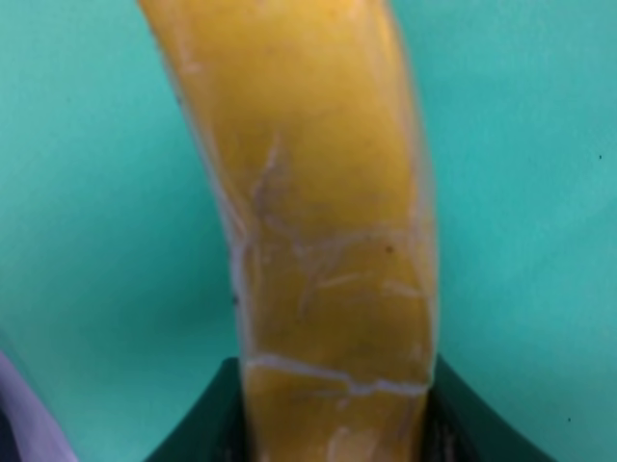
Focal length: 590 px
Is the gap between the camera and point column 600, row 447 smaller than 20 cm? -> no
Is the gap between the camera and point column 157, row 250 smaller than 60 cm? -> yes
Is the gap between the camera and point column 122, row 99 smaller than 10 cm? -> no
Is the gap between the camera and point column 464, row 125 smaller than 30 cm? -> yes
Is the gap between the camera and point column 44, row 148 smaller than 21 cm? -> no
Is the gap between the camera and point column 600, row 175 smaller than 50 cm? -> yes
